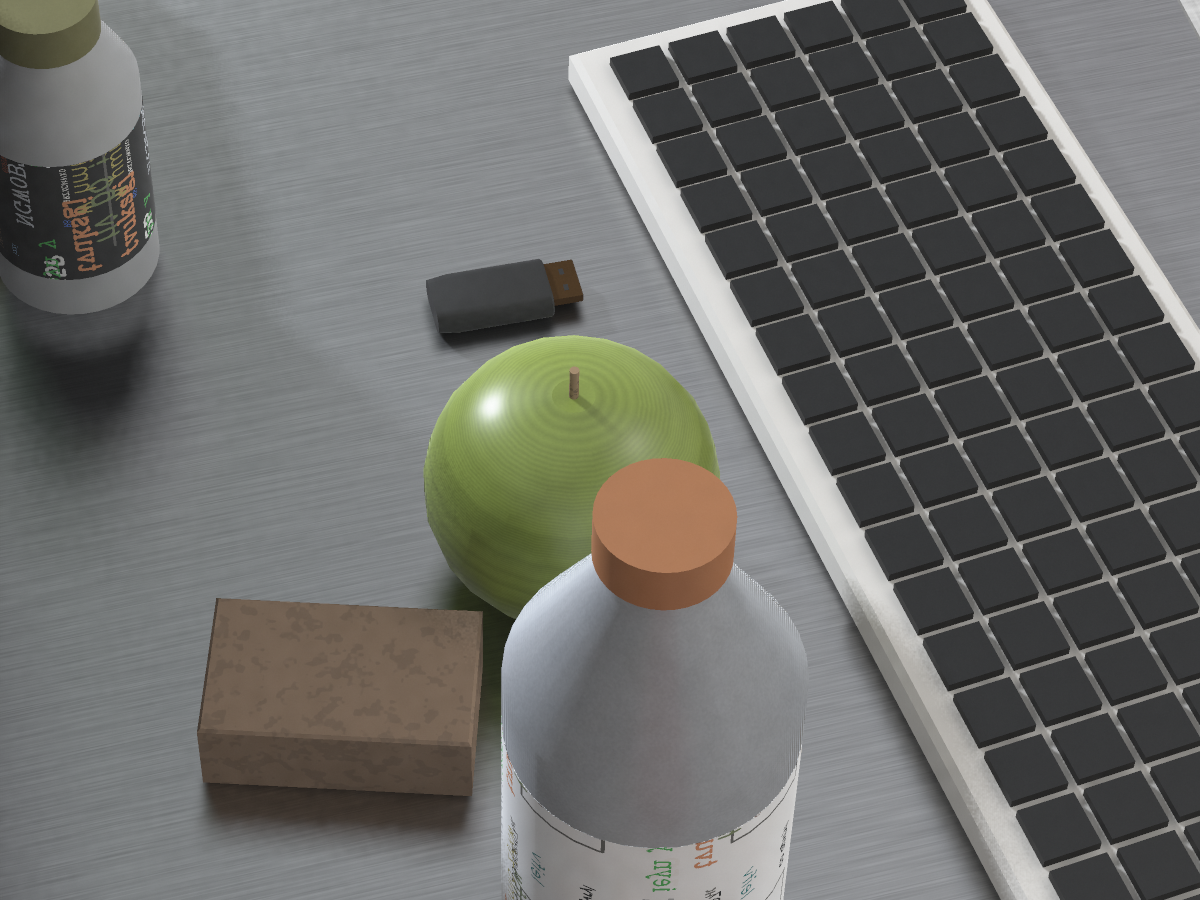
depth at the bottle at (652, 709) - 72 cm
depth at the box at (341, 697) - 88 cm
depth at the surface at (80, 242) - 96 cm
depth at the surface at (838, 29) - 104 cm
